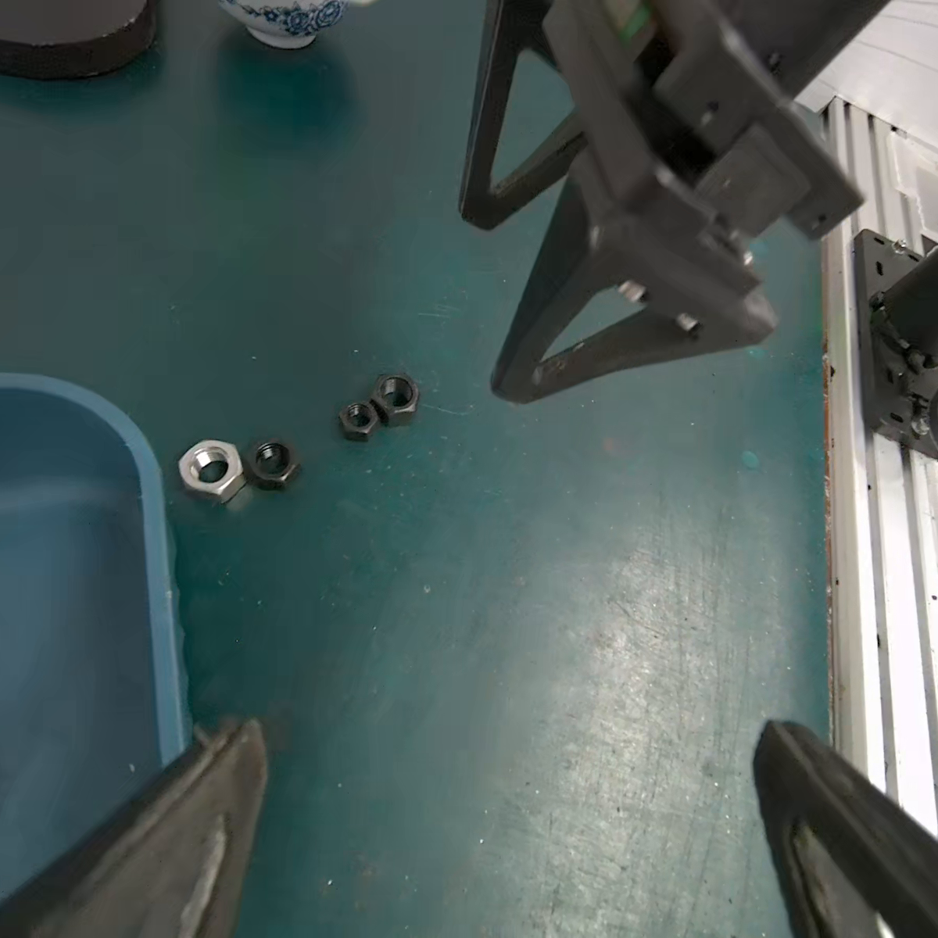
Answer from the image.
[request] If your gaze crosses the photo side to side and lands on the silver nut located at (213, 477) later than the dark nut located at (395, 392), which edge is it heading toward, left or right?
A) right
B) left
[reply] B) left
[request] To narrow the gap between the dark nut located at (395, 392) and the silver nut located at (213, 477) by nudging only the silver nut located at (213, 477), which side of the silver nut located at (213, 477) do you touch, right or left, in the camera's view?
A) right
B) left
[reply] B) left
